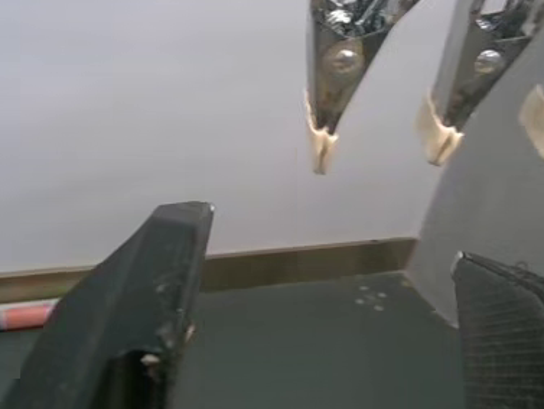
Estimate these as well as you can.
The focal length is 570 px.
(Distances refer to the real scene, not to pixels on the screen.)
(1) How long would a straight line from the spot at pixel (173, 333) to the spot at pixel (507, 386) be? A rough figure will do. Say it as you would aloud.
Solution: Two inches.
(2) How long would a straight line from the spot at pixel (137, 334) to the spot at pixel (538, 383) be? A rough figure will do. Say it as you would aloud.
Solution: Two inches.
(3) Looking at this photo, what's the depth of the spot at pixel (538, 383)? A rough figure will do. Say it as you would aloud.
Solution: Three inches.
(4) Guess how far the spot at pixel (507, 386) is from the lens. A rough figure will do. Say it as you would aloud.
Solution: Three inches.
